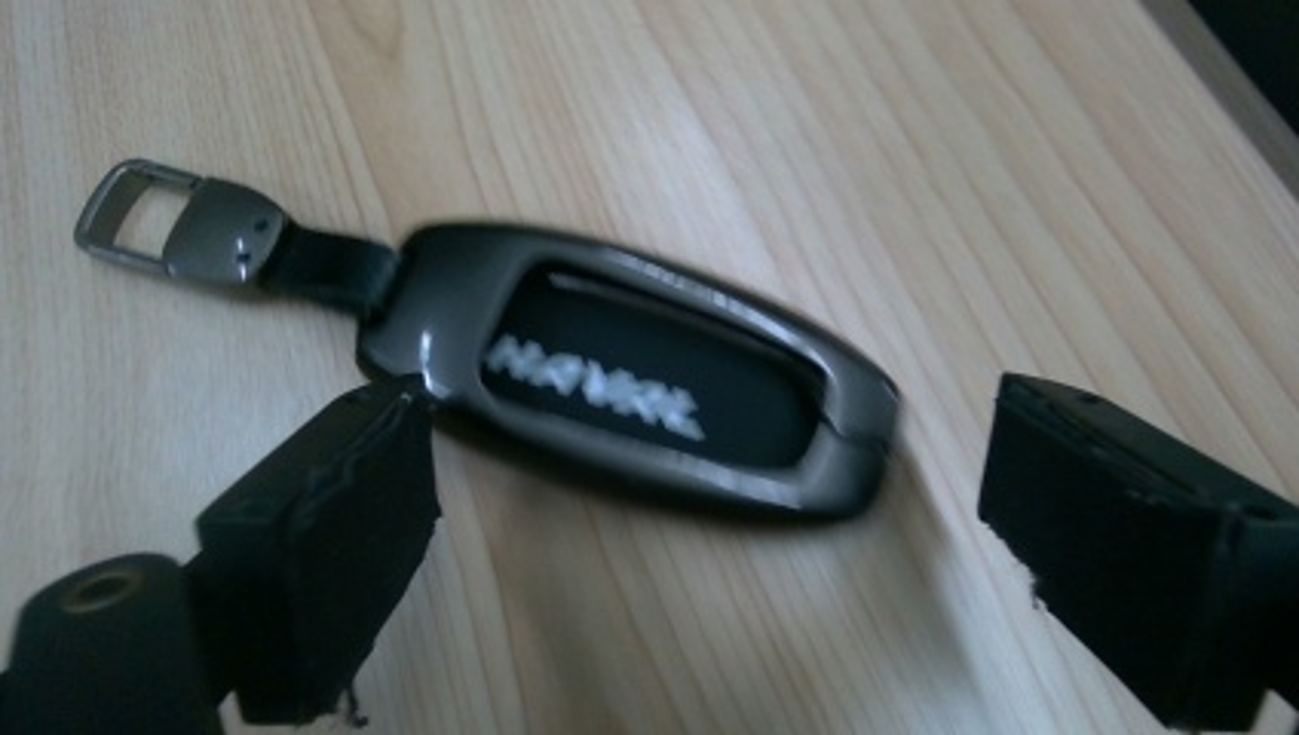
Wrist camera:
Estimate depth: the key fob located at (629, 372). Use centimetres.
about 11.8 cm
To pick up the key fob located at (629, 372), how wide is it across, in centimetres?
about 3.8 cm
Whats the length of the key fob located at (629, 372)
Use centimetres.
about 9.2 cm
